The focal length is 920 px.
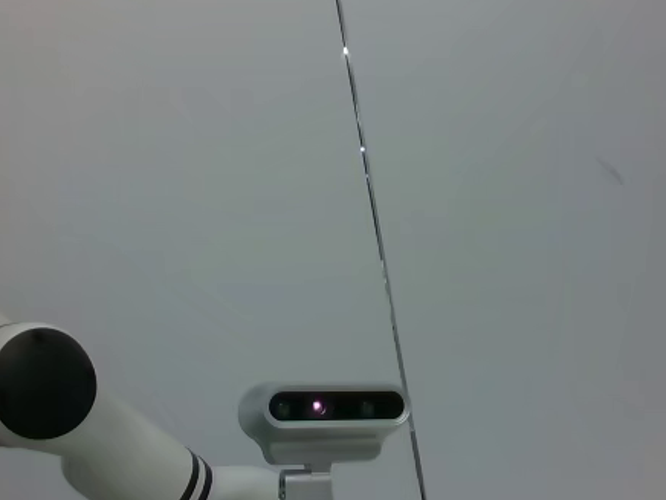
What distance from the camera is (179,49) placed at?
0.831 meters

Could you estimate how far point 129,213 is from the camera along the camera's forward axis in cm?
81.2

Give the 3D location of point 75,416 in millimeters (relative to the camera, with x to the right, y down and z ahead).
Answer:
(-137, 89, 500)

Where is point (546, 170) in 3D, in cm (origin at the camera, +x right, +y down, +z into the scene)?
(19.6, -7.3, 84.6)

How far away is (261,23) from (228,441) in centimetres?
37.2

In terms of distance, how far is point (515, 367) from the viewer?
2.732ft

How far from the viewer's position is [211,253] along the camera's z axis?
81.8cm

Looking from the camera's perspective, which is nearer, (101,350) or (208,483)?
(208,483)

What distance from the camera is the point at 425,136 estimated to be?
844 mm

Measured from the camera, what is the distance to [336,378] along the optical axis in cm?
81.9

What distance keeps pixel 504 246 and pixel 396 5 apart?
0.243 meters

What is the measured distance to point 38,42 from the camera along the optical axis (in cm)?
81.8

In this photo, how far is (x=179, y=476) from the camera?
0.553m

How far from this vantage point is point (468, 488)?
32.37 inches

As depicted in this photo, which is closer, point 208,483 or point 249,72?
point 208,483

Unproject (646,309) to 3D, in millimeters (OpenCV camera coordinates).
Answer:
(286, 54, 836)

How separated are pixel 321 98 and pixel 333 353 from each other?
23.1 centimetres

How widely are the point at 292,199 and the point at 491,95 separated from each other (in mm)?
207

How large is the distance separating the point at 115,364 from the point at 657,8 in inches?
23.03

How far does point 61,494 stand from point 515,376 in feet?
1.325

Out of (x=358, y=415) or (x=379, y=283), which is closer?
(x=358, y=415)
